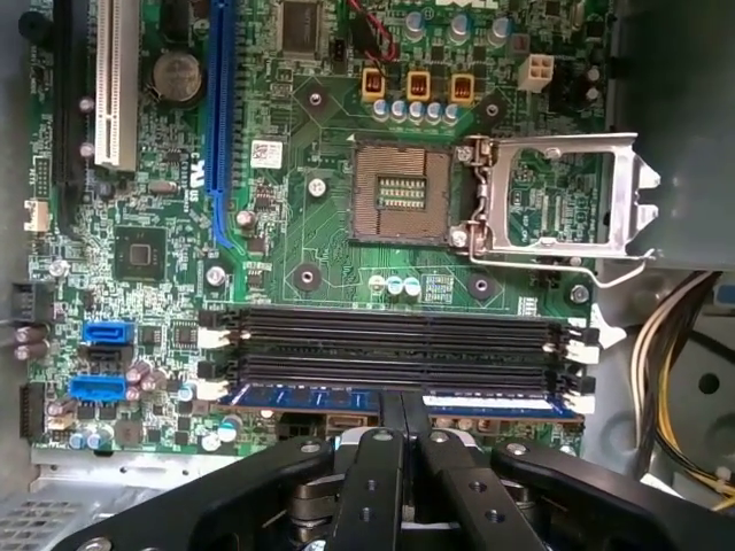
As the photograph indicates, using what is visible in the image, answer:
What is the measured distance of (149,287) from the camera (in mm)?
195

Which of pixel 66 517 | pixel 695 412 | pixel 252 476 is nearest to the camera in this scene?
pixel 252 476

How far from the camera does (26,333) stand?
184 millimetres

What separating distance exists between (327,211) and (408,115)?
52 mm

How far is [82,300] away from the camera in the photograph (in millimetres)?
195

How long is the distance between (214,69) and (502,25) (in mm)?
118

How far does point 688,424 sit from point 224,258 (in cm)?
22.8

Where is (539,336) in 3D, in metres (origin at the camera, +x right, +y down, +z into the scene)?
(0.073, 0.024, 0.194)

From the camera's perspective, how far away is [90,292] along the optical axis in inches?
7.62

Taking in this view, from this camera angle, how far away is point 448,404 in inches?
6.81

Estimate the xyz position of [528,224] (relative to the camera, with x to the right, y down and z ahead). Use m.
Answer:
(0.069, -0.024, 0.196)

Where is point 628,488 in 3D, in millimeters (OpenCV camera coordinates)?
(52, 42, 90)

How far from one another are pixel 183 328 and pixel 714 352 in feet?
0.800

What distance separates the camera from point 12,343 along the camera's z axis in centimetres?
18.5

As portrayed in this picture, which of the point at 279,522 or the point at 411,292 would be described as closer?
the point at 279,522

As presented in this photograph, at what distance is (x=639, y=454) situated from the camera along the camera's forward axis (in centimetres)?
20.3

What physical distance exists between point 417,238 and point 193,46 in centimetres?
12.2

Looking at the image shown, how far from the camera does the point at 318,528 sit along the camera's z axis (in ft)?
0.348

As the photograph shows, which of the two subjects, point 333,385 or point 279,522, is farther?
point 333,385

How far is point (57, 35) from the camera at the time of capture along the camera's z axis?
7.18 inches

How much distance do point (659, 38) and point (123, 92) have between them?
0.700ft

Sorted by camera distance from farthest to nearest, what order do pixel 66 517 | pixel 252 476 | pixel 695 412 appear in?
pixel 695 412
pixel 66 517
pixel 252 476

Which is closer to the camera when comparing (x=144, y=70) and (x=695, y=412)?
(x=144, y=70)
